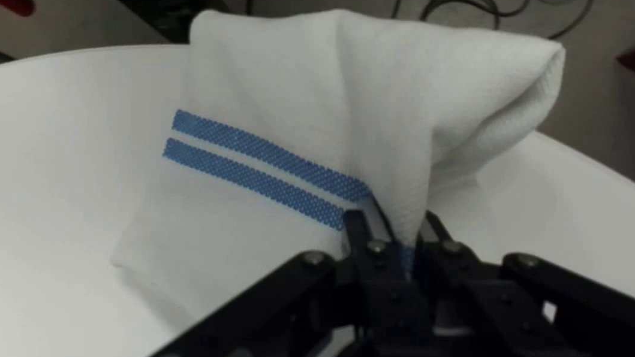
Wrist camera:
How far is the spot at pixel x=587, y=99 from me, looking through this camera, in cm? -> 84.5cm
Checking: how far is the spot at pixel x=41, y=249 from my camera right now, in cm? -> 24.8cm
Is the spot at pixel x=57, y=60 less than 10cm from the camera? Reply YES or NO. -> NO
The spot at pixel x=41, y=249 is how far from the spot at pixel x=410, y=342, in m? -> 0.239m
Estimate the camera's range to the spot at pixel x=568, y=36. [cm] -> 85.6cm
